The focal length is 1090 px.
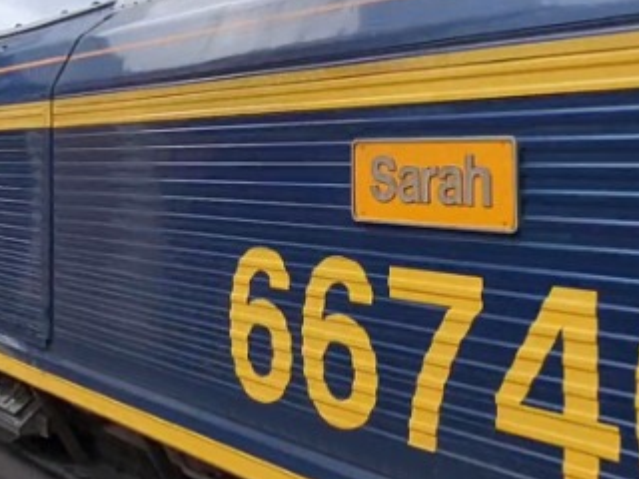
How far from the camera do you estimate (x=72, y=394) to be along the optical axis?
4482mm

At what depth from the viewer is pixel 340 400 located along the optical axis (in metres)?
2.96

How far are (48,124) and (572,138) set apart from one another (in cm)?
290

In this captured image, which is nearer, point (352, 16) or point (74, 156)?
point (352, 16)

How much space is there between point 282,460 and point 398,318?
2.20 feet

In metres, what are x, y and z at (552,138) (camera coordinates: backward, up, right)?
(-2.36, 0.22, 0.50)

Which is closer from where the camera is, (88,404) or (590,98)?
(590,98)

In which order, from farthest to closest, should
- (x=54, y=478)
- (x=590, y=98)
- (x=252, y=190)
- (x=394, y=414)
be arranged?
(x=54, y=478) > (x=252, y=190) > (x=394, y=414) > (x=590, y=98)

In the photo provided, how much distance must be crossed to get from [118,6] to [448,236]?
2.71m

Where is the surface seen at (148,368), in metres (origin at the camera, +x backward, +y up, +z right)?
(-3.95, -0.46, -0.61)

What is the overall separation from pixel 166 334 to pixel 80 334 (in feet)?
2.49

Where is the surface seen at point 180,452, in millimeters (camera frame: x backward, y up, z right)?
(-4000, -765, -502)

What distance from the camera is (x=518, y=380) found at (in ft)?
8.01

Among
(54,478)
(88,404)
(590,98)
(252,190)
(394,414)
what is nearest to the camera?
(590,98)

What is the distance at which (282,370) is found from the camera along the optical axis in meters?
3.20

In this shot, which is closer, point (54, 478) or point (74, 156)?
point (74, 156)

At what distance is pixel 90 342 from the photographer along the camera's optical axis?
4.37m

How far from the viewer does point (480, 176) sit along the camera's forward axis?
253 cm

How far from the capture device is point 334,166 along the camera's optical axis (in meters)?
3.00

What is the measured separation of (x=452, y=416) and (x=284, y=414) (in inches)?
28.9

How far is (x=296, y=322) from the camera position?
3146mm

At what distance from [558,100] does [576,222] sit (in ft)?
0.88

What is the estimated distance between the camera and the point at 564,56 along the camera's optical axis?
234 cm
